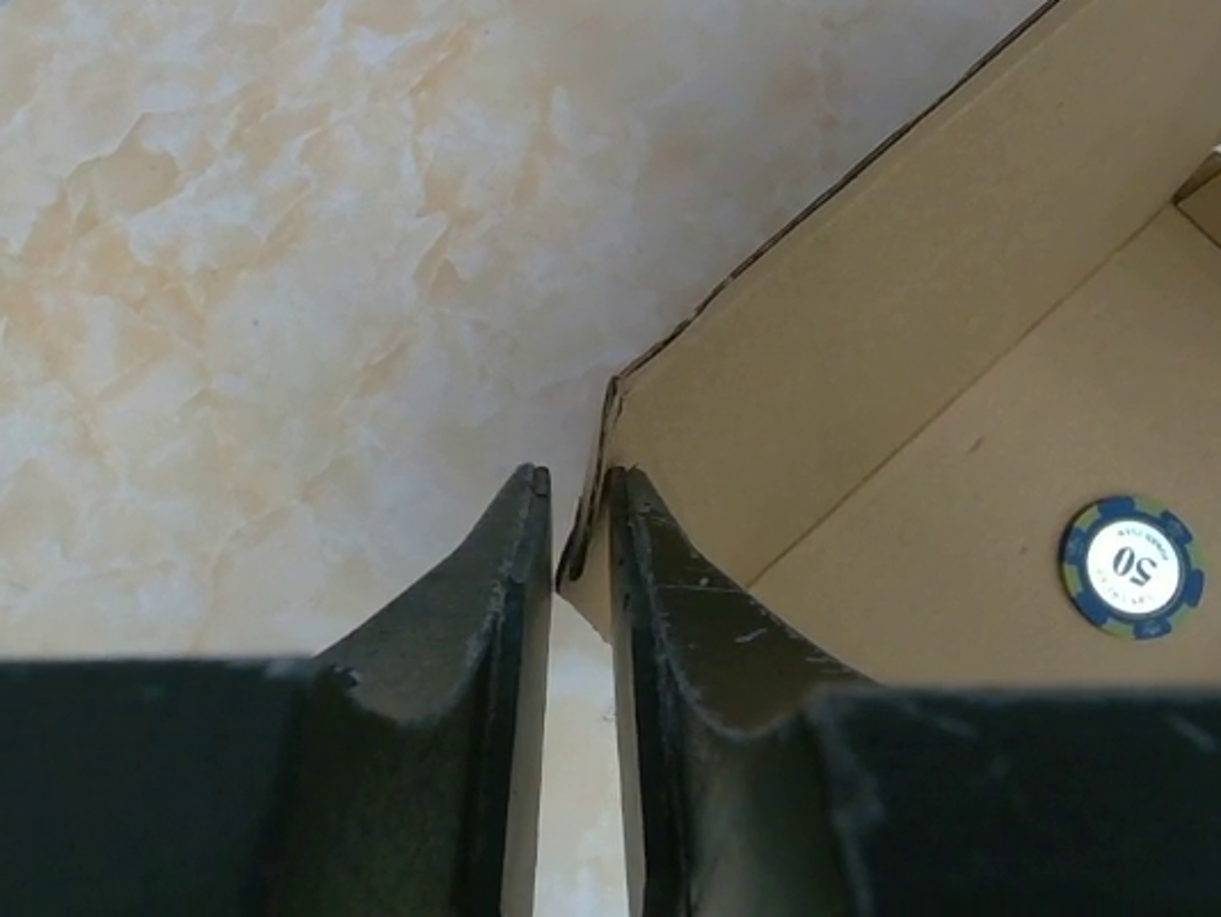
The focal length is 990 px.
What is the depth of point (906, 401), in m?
0.260
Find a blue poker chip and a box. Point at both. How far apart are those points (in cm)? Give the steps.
Blue poker chip: pixel (1130, 556), depth ≈ 28.2 cm
Box: pixel (1057, 321), depth ≈ 29.8 cm
Offset in the image plane ≈ 7.0 cm
Depth offset = 29.8 - 28.2 = 1.6 cm
Total distance = √(offset in the image plane² + depth offset²) = √(7.0² + 1.6²) = 7.2 cm
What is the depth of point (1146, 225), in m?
0.299
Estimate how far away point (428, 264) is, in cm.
30.7
